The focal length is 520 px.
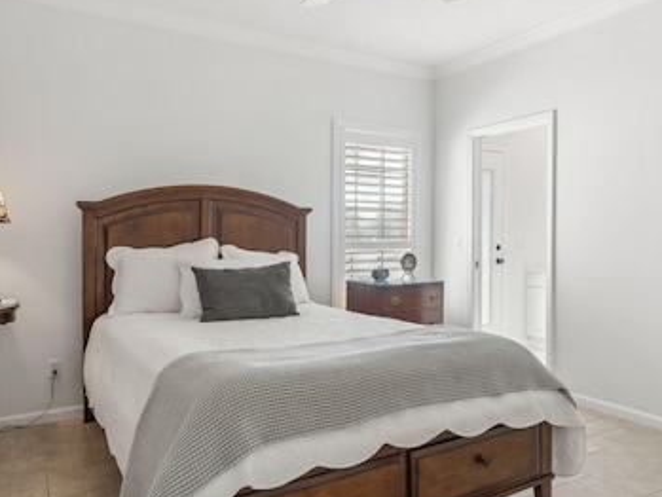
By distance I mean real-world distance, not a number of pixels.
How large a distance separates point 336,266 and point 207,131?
62.2 inches

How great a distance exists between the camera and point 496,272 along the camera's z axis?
630cm

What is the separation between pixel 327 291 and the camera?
456cm

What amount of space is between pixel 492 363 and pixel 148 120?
9.43ft

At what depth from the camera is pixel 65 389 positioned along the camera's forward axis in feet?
11.1

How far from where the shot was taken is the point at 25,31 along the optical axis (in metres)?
3.27

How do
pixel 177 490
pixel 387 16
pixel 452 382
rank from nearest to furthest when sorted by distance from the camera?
pixel 177 490 < pixel 452 382 < pixel 387 16

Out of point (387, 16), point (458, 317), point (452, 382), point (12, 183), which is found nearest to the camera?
point (452, 382)

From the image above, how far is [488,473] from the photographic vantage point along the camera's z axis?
214cm

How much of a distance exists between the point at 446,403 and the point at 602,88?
2848mm

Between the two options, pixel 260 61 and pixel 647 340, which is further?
pixel 260 61

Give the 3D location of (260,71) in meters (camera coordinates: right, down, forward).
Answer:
(-0.58, -1.43, 4.20)

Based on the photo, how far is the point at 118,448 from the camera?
6.77ft

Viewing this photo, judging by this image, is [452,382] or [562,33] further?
[562,33]

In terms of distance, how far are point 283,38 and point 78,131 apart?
1.80 meters

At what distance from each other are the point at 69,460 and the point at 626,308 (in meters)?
3.62

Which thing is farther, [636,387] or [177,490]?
[636,387]

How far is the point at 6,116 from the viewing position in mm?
3196

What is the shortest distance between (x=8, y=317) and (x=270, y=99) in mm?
2546

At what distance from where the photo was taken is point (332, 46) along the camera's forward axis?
14.6 feet

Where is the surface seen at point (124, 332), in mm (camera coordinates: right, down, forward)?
(-1105, 449, 2684)

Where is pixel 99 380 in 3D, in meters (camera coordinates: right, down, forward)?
(-1.27, 0.72, 2.74)

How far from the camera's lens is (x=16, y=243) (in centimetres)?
321
